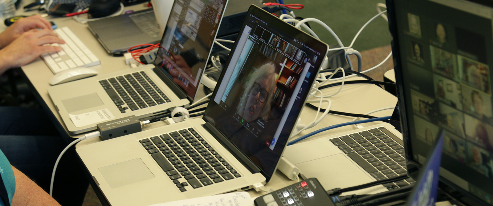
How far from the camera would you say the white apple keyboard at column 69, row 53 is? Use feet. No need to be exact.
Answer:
~5 ft.
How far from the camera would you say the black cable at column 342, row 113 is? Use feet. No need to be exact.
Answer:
~4 ft.
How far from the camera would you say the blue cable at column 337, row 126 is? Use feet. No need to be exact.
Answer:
~4 ft.
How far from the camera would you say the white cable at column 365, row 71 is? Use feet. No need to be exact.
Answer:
~5 ft.
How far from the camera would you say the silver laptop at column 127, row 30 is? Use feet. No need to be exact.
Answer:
~6 ft.
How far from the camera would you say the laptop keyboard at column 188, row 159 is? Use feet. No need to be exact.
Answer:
~4 ft.
